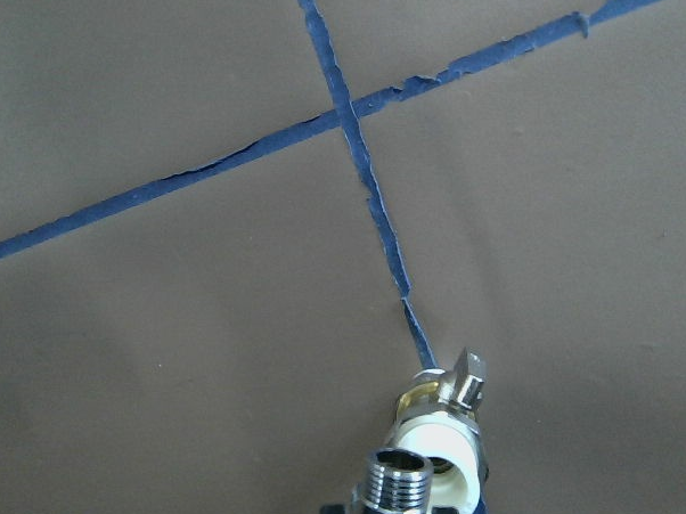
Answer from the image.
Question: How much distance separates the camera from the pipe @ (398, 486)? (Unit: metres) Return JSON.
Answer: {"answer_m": 0.149}

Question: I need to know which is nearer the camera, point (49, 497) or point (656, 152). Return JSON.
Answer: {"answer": "point (656, 152)"}

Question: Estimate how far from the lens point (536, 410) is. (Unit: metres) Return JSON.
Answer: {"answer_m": 0.279}

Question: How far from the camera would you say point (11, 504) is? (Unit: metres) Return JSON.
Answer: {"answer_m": 0.349}

